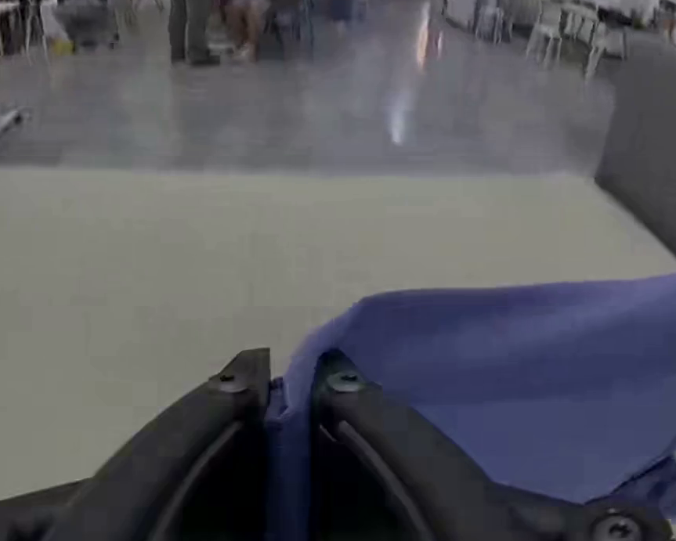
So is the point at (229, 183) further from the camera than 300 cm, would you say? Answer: no
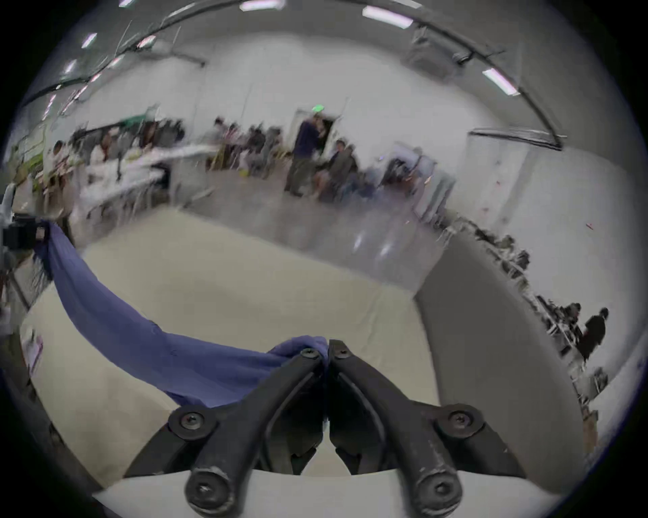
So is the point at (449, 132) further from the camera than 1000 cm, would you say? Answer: no
